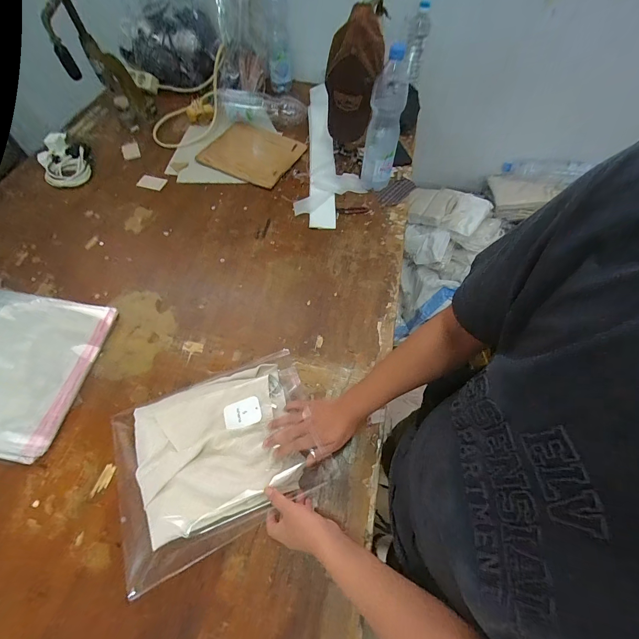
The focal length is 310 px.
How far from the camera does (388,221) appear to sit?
87.4 cm

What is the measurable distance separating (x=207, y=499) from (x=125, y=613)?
187mm

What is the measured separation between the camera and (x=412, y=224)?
1282 millimetres

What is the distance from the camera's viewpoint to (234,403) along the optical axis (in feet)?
1.926

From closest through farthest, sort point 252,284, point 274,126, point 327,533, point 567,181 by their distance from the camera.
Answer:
point 327,533, point 252,284, point 274,126, point 567,181

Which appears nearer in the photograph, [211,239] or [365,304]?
[365,304]

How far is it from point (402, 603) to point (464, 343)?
0.307 metres

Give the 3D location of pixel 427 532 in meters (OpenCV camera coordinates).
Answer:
(0.116, 0.229, 0.330)

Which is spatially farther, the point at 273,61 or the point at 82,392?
the point at 273,61

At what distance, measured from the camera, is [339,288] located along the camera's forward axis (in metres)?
0.760

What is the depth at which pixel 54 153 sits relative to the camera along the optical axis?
0.923m

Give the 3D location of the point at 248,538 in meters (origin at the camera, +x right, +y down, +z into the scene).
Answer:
(-0.117, 0.366, 0.515)

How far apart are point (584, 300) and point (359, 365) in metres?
0.482

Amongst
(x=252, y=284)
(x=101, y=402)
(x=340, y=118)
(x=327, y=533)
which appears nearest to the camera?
(x=327, y=533)

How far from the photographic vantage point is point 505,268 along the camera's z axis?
293mm

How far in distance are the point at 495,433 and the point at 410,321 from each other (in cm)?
112.1

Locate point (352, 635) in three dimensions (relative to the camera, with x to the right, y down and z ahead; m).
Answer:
(0.050, 0.479, 0.466)

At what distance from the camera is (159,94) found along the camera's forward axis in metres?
1.109

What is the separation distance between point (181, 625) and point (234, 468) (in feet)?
0.736

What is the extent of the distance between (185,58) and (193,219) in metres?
0.683

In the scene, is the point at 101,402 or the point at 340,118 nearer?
the point at 101,402

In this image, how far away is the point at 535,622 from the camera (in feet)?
0.657

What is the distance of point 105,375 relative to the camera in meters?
0.648
